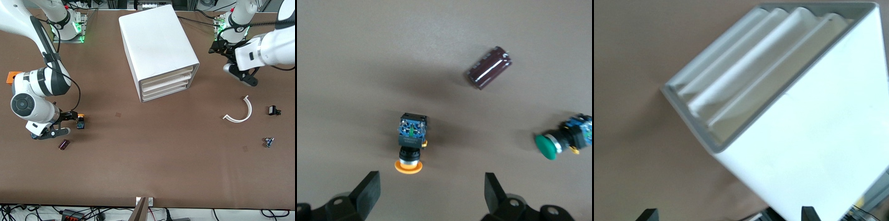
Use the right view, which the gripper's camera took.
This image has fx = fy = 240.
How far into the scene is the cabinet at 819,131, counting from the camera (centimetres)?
33.7
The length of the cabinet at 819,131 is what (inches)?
16.9
